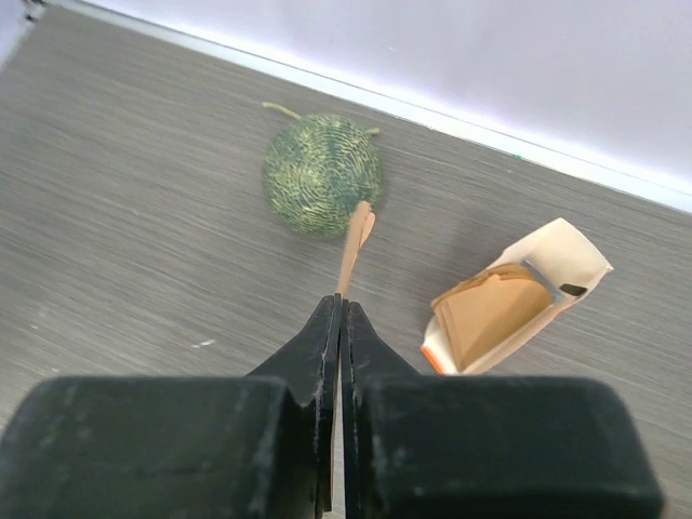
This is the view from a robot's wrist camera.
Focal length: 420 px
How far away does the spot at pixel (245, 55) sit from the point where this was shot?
546 mm

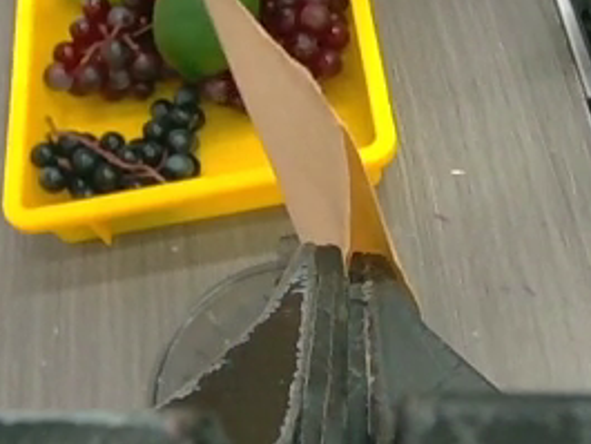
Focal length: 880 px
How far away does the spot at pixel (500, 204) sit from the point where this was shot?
564 mm

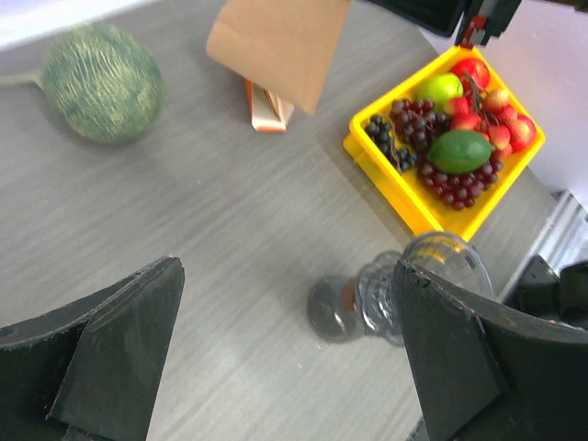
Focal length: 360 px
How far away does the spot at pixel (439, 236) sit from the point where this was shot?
321 mm

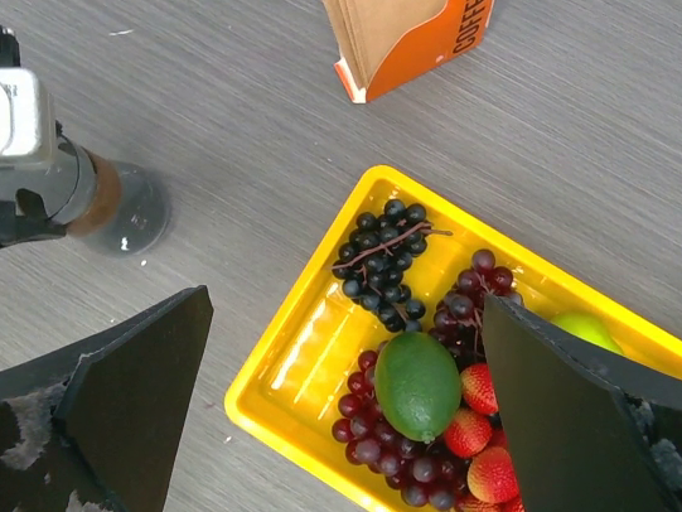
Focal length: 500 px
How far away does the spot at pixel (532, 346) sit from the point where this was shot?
108 mm

